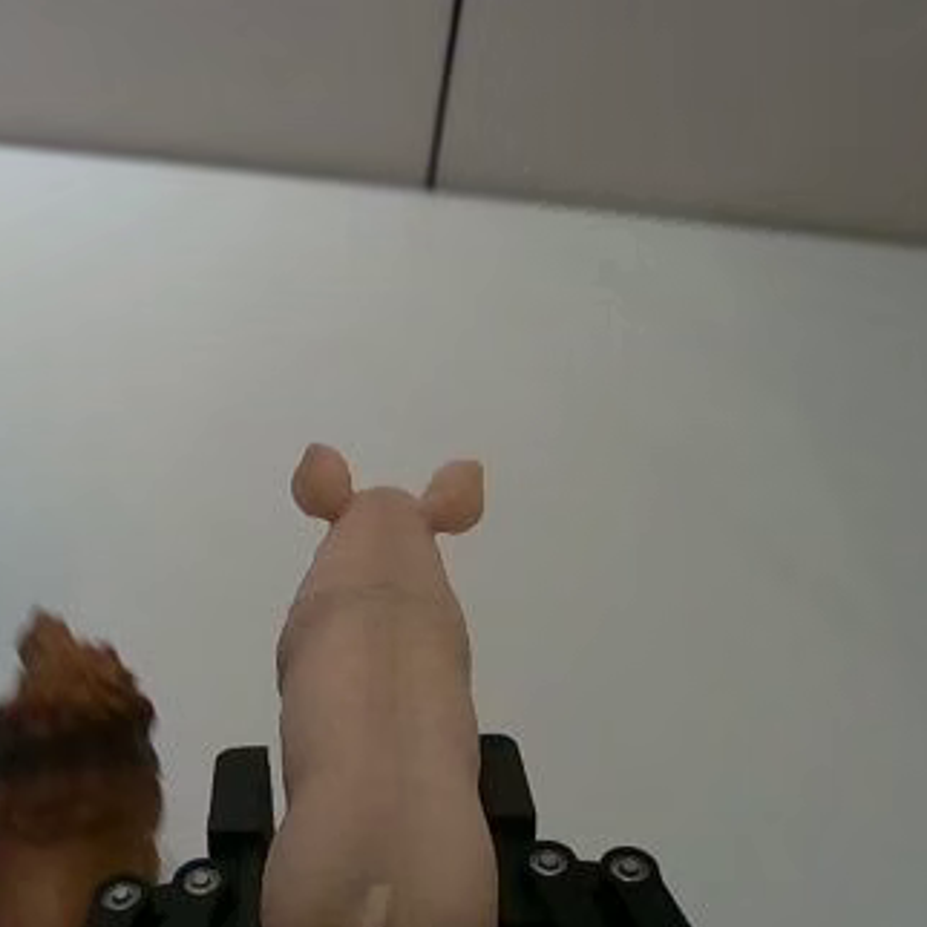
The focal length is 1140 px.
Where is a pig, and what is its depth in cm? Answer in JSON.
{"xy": [381, 876], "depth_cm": 13.7}
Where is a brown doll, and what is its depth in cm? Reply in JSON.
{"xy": [67, 775], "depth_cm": 18.9}
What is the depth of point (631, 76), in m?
0.493
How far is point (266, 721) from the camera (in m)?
0.284
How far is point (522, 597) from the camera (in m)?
0.327
